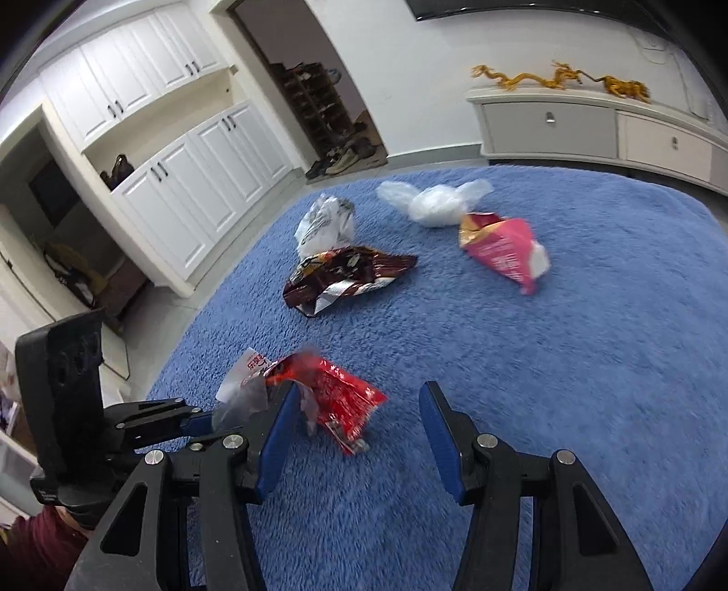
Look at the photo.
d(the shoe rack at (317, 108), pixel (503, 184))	296 cm.
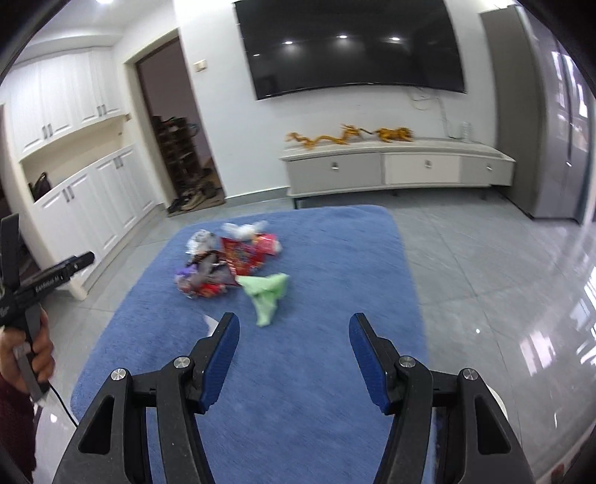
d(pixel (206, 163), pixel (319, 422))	410 cm.
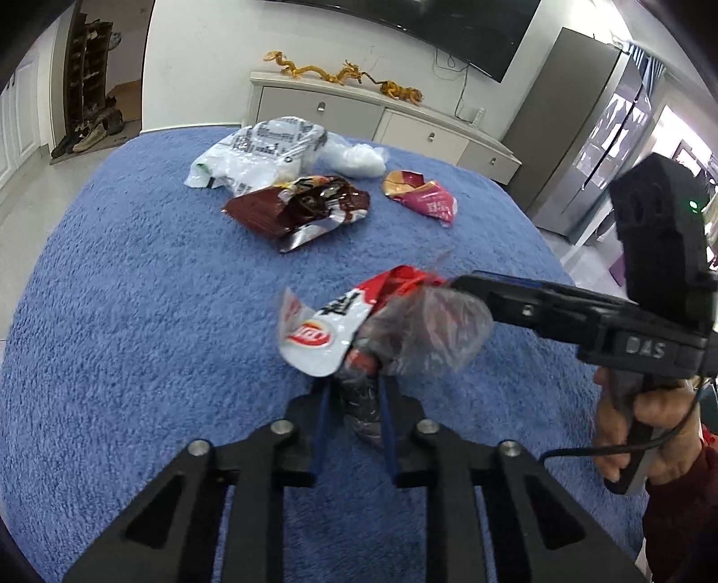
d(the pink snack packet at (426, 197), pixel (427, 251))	6 cm.
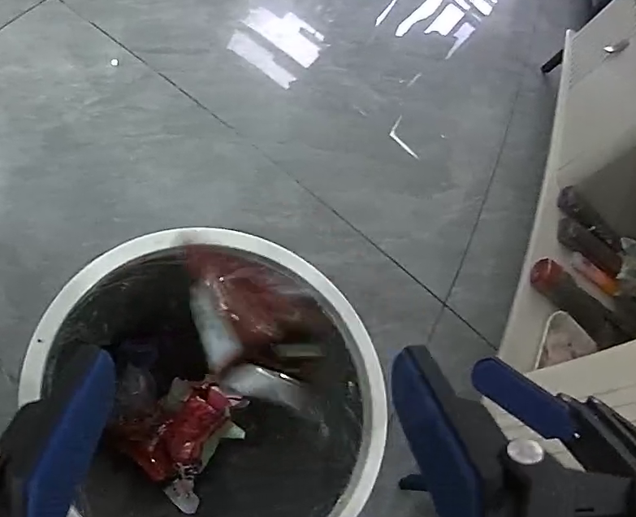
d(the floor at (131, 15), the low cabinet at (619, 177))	84 cm.
